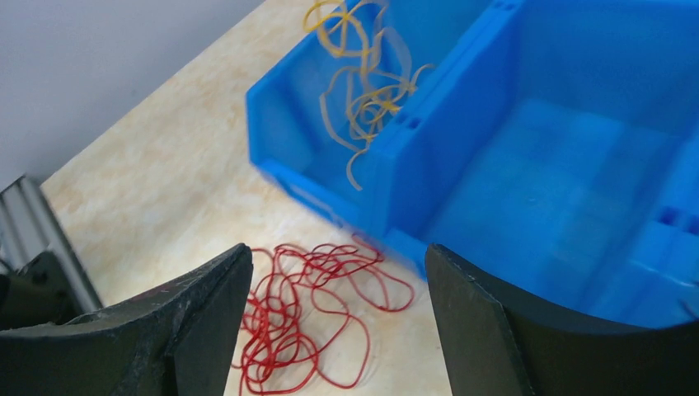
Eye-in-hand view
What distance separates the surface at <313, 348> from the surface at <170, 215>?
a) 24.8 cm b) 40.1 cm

a

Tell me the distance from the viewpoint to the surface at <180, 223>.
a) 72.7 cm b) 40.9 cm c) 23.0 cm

b

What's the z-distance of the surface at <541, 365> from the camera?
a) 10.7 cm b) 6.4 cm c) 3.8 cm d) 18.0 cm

b

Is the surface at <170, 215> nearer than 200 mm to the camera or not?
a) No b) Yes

a

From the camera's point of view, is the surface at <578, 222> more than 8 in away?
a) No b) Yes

b

